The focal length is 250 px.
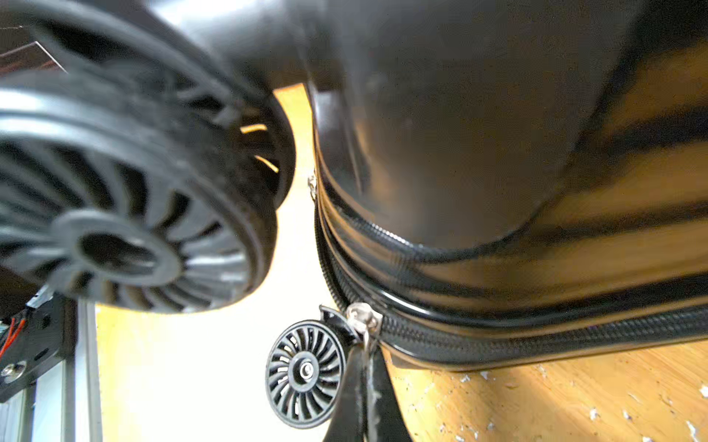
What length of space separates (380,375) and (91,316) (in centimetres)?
30.9

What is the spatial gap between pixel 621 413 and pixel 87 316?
1.376 ft

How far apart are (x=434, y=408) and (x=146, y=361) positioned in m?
0.23

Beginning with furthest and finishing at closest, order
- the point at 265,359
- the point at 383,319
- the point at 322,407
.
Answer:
the point at 265,359
the point at 322,407
the point at 383,319

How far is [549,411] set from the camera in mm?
144

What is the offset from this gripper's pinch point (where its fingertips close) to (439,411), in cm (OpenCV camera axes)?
(5.2, 5.9, 5.7)

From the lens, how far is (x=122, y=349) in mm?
213

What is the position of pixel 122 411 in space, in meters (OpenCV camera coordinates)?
(-0.172, 0.133, 0.184)

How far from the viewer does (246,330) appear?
8.00 inches

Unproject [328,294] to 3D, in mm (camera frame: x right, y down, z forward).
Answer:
(-21, 58, 207)

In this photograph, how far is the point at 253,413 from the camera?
0.17 meters

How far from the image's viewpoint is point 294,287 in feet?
0.71

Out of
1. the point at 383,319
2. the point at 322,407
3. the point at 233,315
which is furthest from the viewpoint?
the point at 233,315

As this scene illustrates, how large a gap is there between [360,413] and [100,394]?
0.25 meters

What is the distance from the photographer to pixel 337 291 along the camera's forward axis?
11.8cm

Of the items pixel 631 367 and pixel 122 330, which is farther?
pixel 122 330

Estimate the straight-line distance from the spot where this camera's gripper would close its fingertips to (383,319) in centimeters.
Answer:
1.9

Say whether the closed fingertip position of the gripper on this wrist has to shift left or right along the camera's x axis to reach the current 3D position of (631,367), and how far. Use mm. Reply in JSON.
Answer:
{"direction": "right", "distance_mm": 167}

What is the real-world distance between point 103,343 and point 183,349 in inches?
3.30

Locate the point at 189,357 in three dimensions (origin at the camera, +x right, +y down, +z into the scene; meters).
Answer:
(-0.131, 0.103, 0.199)

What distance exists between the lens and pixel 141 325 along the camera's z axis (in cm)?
22.4

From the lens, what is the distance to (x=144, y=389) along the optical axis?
19.1 cm

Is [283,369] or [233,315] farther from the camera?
[233,315]

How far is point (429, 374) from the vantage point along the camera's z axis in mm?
164

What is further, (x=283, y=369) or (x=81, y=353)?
(x=81, y=353)

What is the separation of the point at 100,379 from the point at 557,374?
33.8 centimetres
